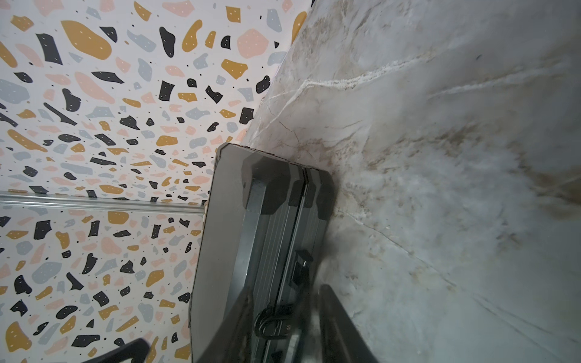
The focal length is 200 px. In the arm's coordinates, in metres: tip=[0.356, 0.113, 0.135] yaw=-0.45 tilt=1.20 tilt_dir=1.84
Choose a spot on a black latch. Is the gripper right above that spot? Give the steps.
Black latch: at (301, 265)
Going straight down, the gripper lands at: (424, 280)
Gap right in the image ≈ -0.094 m
Gap up in the image ≈ 0.006 m
Image right, in the arm's axes = (cos(yaw), sin(yaw)) = (cos(-0.45), sin(-0.45)) = (0.900, -0.435)
Image up, in the arm's axes = (-sin(yaw), cos(yaw)) = (0.435, 0.900)
Move = gap right × image right + gap up × image up = -0.094 × (0.900, -0.435) + 0.006 × (0.435, 0.900) = (-0.082, 0.046) m
Goal = tip + move = (0.356, 0.113) + (-0.082, 0.046) = (0.274, 0.159) m
Distance to move = √((-0.082)² + 0.046²) = 0.094 m
Lined up (within 0.02 m)? 0.094 ≥ 0.02, so no
